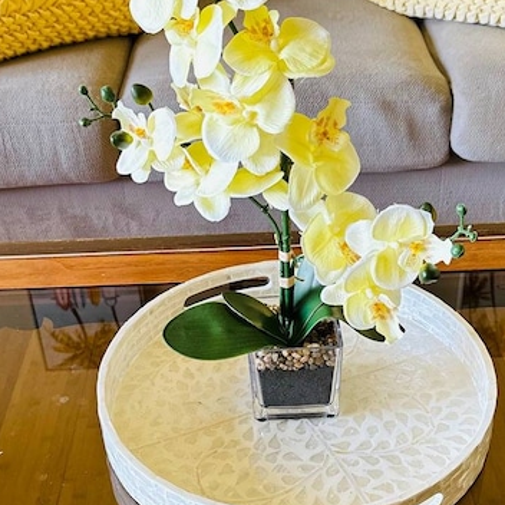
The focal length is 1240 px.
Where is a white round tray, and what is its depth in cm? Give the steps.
Position in the image: (299, 458)
Edges: (104, 435), (488, 432)
Size in the image = √((488 − 104)² + (435 − 432)²) = 384 px
True size ≈ 40.3 cm
Distance from the camera = focal length × true size / size in the image = 1240 × 40.3 / 384 = 130.1 cm
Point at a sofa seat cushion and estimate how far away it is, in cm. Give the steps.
Position in the image: (356, 76)
Edges: (138, 39), (448, 102)
Size in the image = √((448 − 138)² + (102 − 39)²) = 316 px
True size ≈ 51.3 cm
Distance from the camera = focal length × true size / size in the image = 1240 × 51.3 / 316 = 201.3 cm
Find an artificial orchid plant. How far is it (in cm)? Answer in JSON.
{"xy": [257, 139], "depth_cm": 109.7}
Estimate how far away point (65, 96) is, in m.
1.976
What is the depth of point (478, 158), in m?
2.044
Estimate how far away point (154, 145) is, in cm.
113.8
